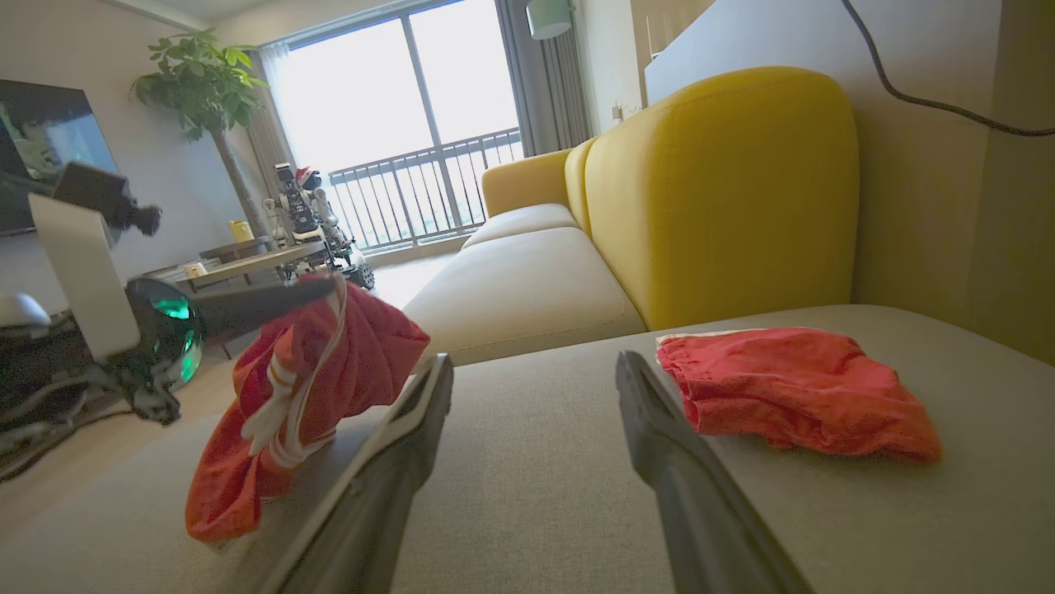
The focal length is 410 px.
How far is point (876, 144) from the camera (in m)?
0.536
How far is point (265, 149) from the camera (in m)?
3.515
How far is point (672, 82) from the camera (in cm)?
136.1
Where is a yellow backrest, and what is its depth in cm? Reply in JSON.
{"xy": [717, 190], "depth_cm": 58.5}
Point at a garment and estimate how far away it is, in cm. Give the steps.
Pixel: (305, 372)
Edge pixels: (206, 543), (373, 296)
Size in pixels = √((373 − 206)² + (543 − 296)²) = 298 px
Physical size ≈ 21.7 cm
Distance from the camera = focal length × physical size / size in pixels = 410 × 21.7 / 298 = 29.9 cm
